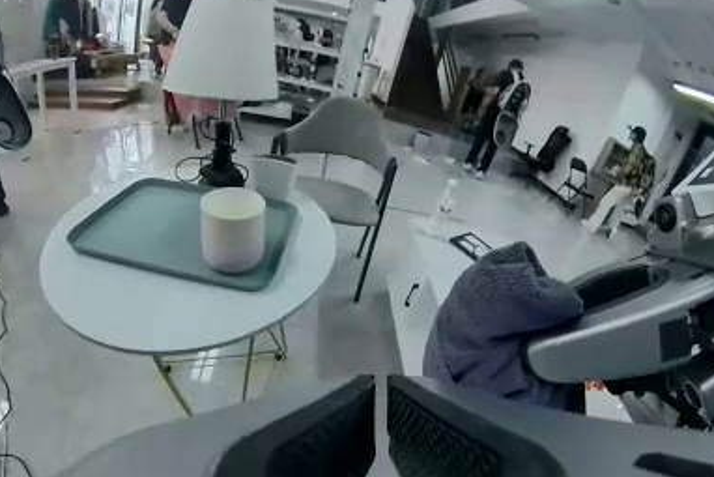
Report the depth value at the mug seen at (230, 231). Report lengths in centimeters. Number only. 32.5
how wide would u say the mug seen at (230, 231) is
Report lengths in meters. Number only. 0.081
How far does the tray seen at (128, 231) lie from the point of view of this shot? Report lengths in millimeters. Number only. 363
